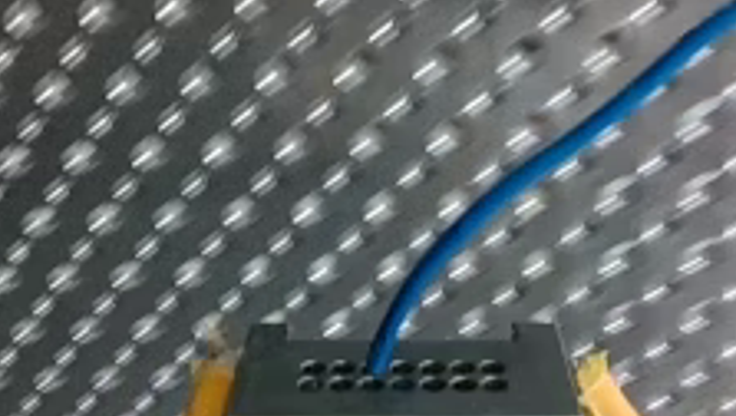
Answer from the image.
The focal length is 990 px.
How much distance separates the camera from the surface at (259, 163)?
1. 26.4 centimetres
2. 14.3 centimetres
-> 1. 26.4 centimetres
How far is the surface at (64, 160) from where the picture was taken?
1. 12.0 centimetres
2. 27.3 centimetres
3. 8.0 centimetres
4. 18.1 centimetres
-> 2. 27.3 centimetres
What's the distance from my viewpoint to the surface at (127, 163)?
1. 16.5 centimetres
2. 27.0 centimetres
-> 2. 27.0 centimetres
